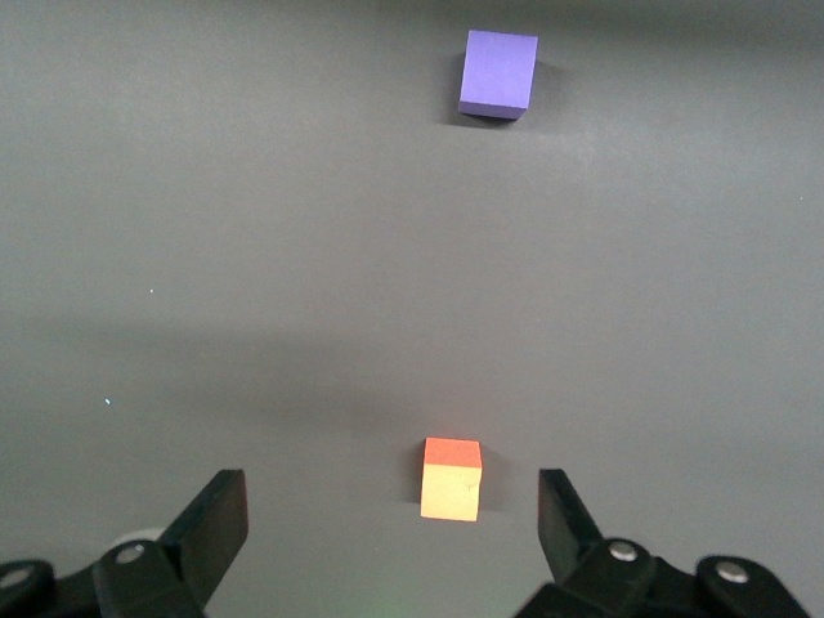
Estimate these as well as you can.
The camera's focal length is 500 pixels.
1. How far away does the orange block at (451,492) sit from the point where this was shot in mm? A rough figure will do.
518mm
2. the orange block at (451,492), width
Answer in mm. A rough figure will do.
57mm
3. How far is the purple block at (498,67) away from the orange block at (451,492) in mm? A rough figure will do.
412mm
